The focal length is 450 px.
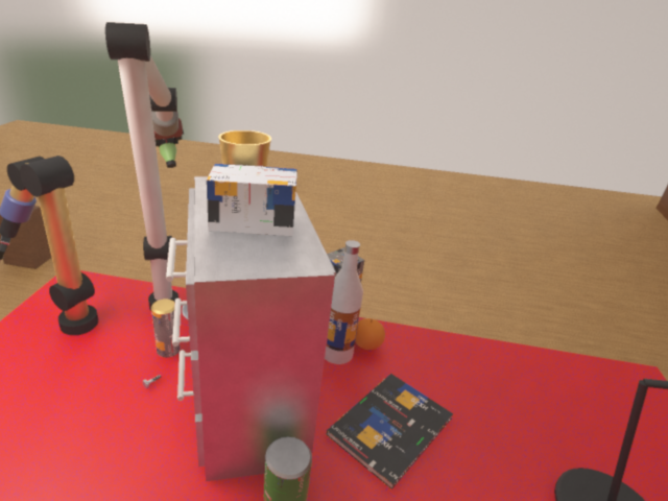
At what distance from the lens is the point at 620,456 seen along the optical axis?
0.743 meters

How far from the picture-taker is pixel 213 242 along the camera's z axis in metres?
0.646

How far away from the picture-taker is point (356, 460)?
2.737 ft

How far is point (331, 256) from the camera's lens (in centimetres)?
106.8

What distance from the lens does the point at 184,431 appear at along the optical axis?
83.5 cm

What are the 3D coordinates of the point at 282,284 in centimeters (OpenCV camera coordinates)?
(-6.9, 4.6, 59.0)

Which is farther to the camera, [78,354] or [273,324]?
[78,354]

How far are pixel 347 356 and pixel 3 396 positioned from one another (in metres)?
0.728

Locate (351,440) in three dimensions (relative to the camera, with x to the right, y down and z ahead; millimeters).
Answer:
(31, 362, 854)

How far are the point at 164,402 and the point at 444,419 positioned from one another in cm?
57.2

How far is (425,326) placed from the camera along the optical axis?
2.708 m

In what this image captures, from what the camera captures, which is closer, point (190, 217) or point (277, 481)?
point (277, 481)

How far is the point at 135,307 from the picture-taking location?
1.135 metres

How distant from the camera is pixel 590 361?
116.8 centimetres

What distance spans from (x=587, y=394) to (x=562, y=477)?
28.5cm

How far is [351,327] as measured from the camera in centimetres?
100.0

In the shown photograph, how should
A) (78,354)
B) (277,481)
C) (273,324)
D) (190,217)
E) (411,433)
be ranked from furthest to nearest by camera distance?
(78,354), (411,433), (190,217), (277,481), (273,324)

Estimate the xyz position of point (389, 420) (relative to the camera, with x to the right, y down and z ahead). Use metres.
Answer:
(0.110, 0.341, 0.910)

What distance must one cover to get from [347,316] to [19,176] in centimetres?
82.9

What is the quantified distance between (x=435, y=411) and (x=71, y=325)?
844 mm

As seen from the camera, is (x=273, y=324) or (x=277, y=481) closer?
(x=273, y=324)

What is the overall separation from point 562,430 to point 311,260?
27.38 inches

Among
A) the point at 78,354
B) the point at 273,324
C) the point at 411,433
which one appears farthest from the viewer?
the point at 78,354
